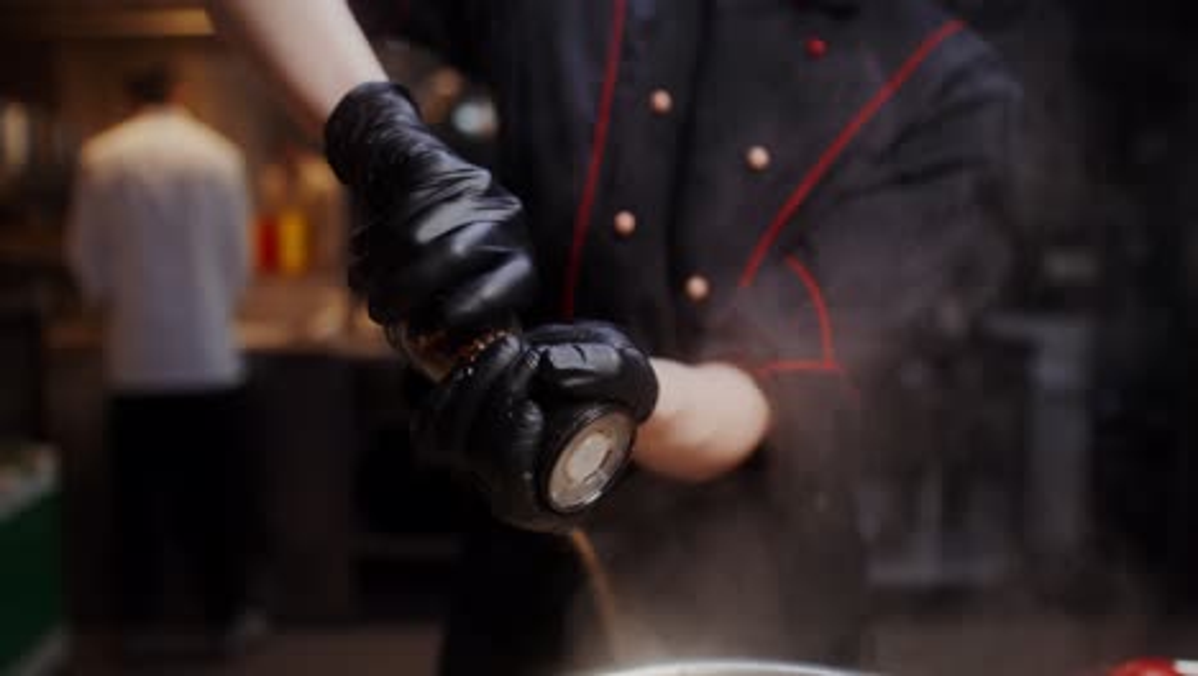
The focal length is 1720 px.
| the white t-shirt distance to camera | 4.26 m |
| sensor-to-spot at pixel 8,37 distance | 5.65 m |
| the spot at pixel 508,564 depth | 1.66 m |
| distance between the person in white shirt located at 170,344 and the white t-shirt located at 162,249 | 0.24 m |
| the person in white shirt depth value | 4.30 m |
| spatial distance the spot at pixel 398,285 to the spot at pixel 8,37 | 4.88 m |
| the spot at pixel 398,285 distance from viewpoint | 1.22 m |
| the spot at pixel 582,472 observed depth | 1.27 m |
